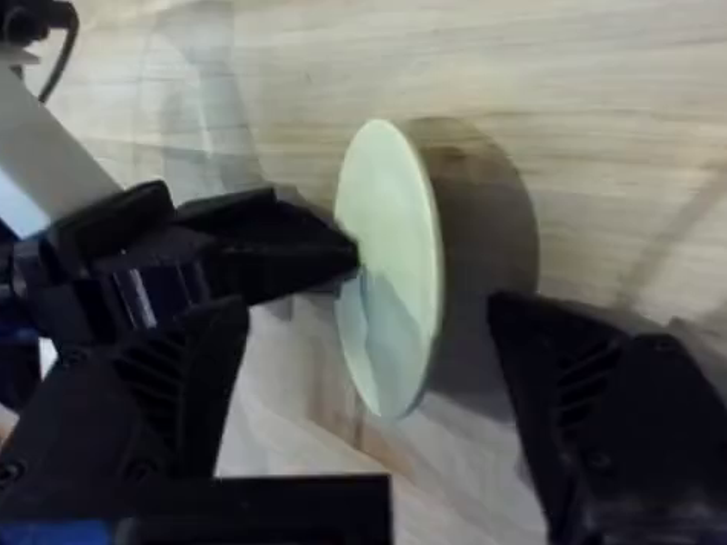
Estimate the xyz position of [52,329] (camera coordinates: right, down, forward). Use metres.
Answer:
(-0.134, 0.025, 0.242)

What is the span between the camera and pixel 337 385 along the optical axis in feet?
0.94

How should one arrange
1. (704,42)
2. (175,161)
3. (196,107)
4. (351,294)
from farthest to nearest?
(175,161) > (196,107) > (351,294) > (704,42)

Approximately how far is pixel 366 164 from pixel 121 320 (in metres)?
0.12

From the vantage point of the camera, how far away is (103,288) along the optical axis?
23.3 cm

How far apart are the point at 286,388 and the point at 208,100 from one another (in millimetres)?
186

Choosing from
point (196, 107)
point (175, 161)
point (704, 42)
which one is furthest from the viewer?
point (175, 161)

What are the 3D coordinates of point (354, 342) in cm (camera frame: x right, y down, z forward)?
(-0.4, 3.1, 25.4)

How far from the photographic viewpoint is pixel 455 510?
0.780 ft

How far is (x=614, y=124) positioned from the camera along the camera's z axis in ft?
0.57

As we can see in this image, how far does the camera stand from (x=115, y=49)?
449 millimetres

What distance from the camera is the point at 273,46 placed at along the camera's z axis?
0.974ft

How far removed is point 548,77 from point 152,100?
31.9 cm

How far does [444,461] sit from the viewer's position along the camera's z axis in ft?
0.79

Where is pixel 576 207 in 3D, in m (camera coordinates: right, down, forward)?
(0.071, -0.022, 0.186)

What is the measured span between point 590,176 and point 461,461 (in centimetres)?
12.5

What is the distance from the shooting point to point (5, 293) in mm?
256

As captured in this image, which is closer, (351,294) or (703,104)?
(703,104)

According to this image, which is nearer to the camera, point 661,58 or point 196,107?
point 661,58

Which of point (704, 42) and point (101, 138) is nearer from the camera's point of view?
point (704, 42)

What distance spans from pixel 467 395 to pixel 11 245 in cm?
21.9

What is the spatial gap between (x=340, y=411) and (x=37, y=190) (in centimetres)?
17.4

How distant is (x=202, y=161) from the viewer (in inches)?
14.37
